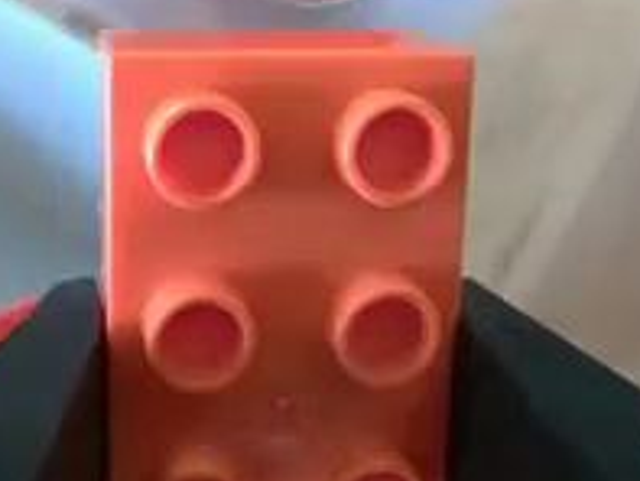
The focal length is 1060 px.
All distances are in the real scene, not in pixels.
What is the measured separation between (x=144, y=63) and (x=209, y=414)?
0.031 metres

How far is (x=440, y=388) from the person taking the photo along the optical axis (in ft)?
0.315

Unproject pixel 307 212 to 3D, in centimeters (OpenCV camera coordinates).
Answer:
(-0.1, -0.2, 9.1)

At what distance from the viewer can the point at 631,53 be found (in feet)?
1.251

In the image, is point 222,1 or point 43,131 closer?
point 43,131

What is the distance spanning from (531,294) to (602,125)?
7.5 cm

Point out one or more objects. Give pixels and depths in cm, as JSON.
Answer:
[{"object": "orange-red block", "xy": [294, 359], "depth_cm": 9.3}]

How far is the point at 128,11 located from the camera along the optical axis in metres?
0.338

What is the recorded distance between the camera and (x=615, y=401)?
8.5 centimetres

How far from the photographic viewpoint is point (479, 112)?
0.363 metres

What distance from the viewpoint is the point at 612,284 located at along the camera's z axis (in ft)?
1.071

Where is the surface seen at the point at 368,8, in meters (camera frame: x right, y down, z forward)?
(0.012, -0.062, 0.280)

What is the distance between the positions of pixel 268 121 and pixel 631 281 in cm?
25.8

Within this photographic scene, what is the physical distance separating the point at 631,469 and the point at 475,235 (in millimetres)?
255

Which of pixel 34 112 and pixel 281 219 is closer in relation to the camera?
pixel 281 219

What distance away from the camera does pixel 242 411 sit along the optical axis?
93 millimetres

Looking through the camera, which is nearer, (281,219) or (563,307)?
(281,219)

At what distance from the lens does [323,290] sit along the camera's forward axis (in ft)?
0.304
